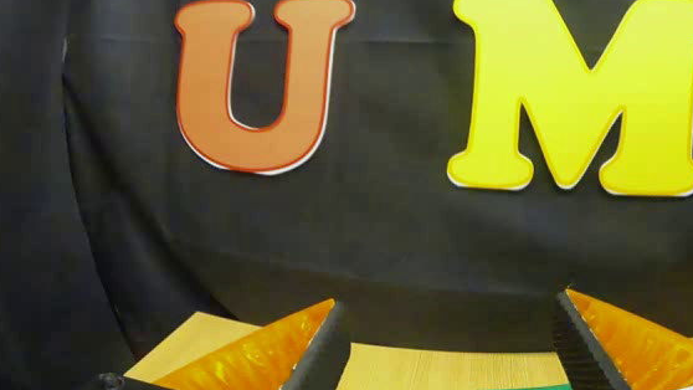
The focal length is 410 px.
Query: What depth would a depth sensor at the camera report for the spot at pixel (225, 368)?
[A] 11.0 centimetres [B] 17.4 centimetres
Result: A
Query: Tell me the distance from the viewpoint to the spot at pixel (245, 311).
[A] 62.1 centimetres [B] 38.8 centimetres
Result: A
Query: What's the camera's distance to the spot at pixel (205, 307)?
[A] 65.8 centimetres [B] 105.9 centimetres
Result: A
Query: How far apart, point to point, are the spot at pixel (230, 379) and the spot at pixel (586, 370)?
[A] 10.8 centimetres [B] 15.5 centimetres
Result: A
